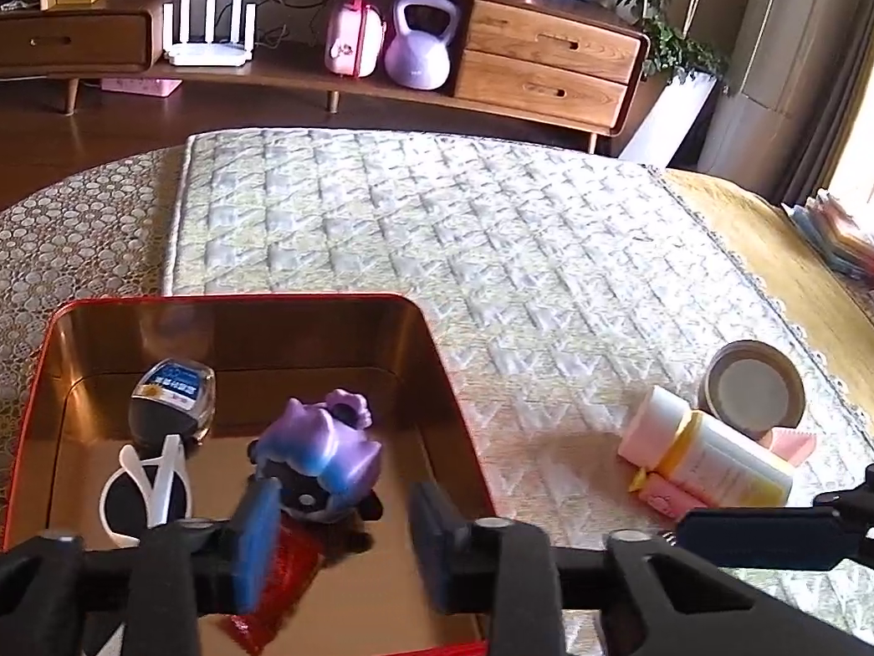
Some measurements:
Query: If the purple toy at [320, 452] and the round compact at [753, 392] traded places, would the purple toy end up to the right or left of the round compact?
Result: right
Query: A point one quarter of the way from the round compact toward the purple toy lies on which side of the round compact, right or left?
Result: left
